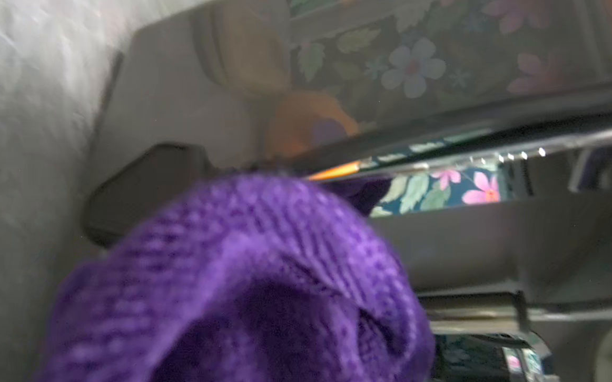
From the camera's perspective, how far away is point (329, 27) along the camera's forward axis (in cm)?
13.7

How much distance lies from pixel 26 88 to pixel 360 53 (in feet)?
0.379

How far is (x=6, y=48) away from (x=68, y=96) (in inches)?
0.97

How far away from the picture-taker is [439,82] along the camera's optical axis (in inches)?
4.39

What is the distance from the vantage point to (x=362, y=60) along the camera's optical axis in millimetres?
125

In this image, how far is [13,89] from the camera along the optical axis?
0.112 meters

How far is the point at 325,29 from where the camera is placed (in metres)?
0.136

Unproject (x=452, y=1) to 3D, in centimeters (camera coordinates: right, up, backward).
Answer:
(4.5, 5.5, -12.6)

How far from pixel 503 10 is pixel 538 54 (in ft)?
0.065

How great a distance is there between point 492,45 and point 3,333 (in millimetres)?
165

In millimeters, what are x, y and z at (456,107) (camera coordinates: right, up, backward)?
(39, 20, -105)

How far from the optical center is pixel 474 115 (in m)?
0.102

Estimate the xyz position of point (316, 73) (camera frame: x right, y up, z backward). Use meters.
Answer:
(0.002, 0.037, -0.127)

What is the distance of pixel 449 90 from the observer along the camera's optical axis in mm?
109

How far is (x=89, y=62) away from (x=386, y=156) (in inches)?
5.13

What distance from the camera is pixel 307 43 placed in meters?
0.136

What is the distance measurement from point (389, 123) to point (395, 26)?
38mm

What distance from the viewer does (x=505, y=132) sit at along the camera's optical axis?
102 mm
